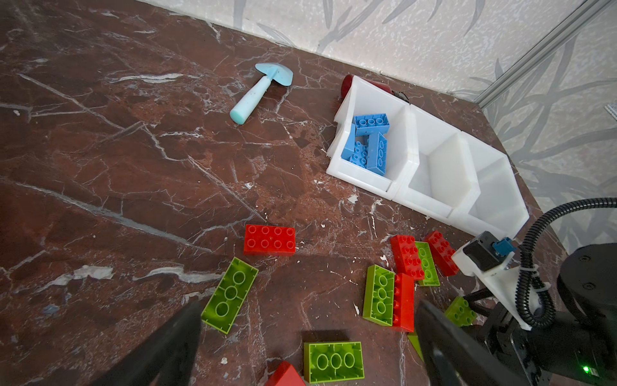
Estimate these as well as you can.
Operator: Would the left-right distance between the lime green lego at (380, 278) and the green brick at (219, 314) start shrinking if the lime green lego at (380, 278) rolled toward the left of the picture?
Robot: Yes
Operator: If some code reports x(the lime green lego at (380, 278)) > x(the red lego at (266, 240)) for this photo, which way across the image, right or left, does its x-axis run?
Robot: Right
